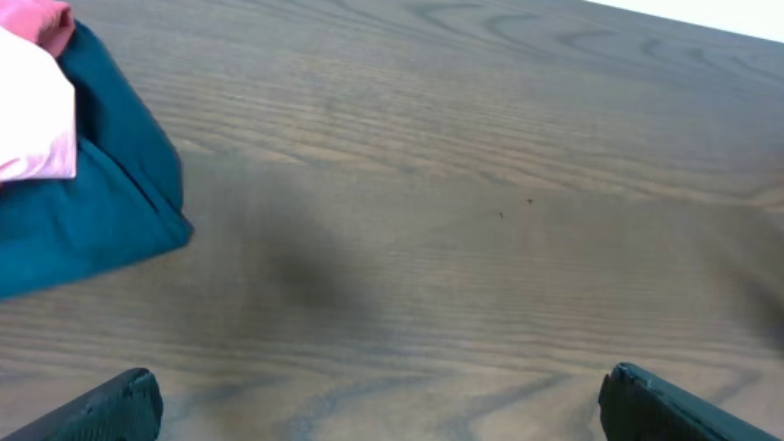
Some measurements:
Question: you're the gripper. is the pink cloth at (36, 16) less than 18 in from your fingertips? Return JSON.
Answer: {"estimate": true}

